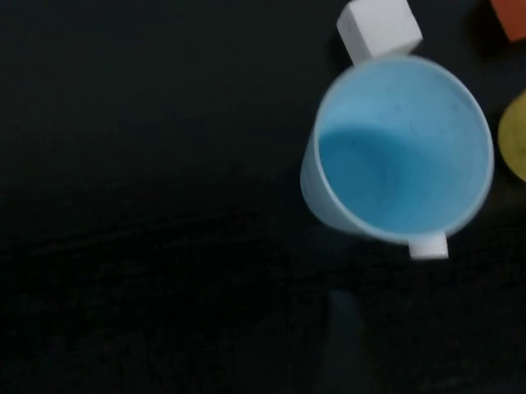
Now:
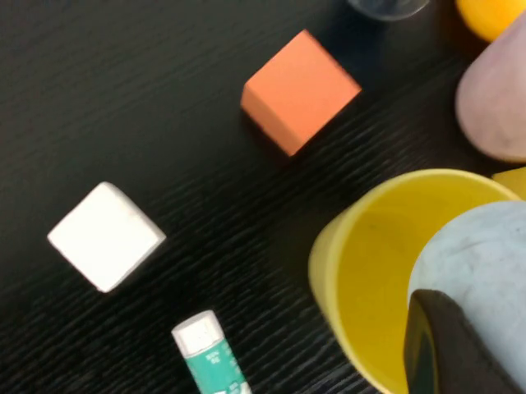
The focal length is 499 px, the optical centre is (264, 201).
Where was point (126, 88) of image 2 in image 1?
out of view
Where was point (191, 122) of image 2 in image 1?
[435, 12]
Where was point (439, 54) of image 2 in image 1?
out of view
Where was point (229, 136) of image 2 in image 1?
[459, 32]
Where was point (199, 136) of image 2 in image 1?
[437, 23]
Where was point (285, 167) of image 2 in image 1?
[493, 70]
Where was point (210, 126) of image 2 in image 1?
[447, 20]
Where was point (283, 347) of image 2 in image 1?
on the gripper
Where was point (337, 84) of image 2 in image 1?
out of view
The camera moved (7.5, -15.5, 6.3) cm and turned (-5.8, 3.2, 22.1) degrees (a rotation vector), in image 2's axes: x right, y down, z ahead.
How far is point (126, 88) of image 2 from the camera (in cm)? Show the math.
Match in image 1: out of view, so can't triangulate
Depth ≈ 27.7 cm
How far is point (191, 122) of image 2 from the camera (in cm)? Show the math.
Match in image 1: (435, 12)
Lens distortion: small
Without the rotation = (435, 12) rotated by (5.8, -3.2, -22.1) degrees = (317, -92)
Shift in y = -92 - 122 = -214 px
Pixels from centre = -92 - 201 = -293 px
Depth = (focal length · move down - pixels from centre · move ahead) / shift = (499 · (-15.5) - (-293) · 6.3) / (-214) = (-7734.5 - (-1845.9)) / (-214) = -5888.6 / (-214) = 27.5 cm
